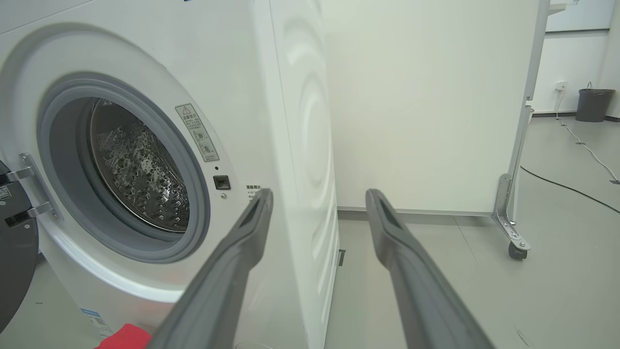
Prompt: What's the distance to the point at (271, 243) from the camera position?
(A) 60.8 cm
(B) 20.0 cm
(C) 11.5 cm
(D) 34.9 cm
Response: D

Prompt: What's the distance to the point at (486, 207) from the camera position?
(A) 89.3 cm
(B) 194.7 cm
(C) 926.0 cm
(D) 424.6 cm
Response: A

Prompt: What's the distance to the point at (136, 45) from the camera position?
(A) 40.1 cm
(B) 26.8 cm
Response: B

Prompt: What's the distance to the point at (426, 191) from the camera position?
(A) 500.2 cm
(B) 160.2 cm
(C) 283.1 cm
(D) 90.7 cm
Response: D

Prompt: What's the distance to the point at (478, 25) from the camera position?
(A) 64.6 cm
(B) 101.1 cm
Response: A

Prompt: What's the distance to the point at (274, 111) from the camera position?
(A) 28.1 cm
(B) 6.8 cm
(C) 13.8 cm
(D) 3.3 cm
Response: A

